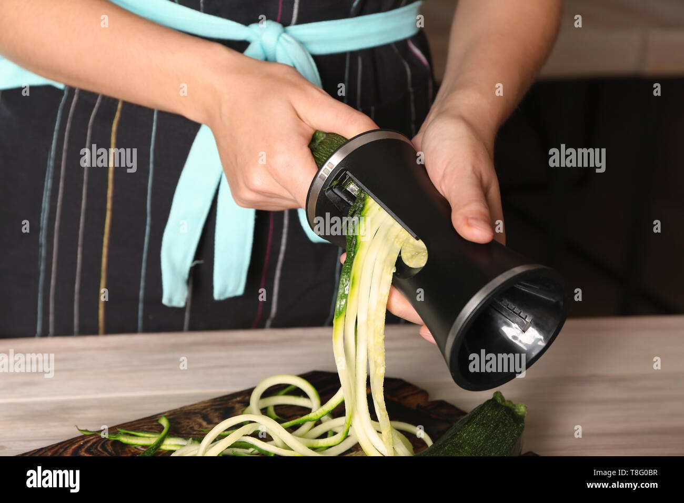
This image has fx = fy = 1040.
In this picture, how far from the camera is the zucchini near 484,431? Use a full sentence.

Looking through the camera, the zucchini near 484,431 is about 55.8 centimeters away.

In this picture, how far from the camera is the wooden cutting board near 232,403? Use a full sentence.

Looking through the camera, the wooden cutting board near 232,403 is about 62.1 centimeters away.

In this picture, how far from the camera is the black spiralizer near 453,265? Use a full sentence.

Looking through the camera, the black spiralizer near 453,265 is about 48.1 centimeters away.

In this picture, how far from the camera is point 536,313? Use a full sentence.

Looking through the camera, point 536,313 is about 50.9 centimeters away.

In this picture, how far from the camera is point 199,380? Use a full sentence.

Looking through the camera, point 199,380 is about 66.2 centimeters away.

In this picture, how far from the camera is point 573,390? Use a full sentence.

Looking through the camera, point 573,390 is about 66.5 centimeters away.

